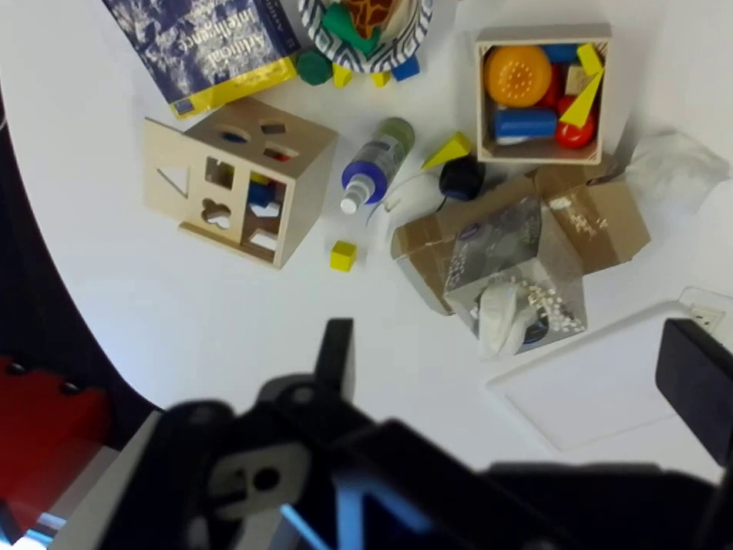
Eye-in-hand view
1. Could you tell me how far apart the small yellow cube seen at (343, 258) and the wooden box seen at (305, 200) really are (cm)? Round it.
Just about 15cm.
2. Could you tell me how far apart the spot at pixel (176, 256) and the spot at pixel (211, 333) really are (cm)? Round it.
Just about 17cm.
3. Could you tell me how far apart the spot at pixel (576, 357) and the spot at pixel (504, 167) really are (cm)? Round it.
Just about 33cm.
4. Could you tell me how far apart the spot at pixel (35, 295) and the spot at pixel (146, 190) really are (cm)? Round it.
Just about 220cm.
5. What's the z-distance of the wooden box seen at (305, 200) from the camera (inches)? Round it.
It's 28in away.
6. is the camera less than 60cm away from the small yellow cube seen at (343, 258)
no
